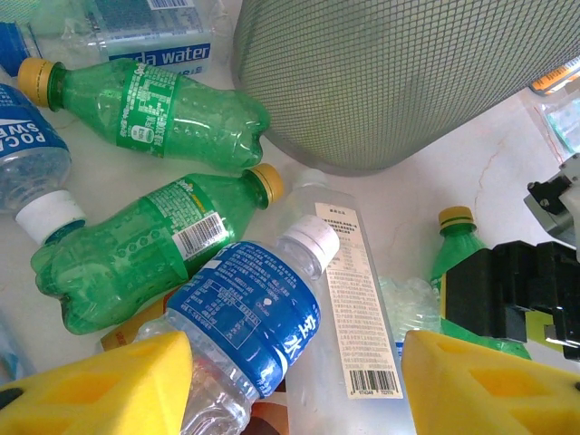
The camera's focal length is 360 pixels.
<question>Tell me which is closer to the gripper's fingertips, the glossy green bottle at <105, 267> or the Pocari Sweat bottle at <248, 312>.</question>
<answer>the Pocari Sweat bottle</answer>
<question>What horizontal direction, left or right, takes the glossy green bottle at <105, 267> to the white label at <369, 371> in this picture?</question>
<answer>right</answer>
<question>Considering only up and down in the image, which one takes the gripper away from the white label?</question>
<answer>up</answer>
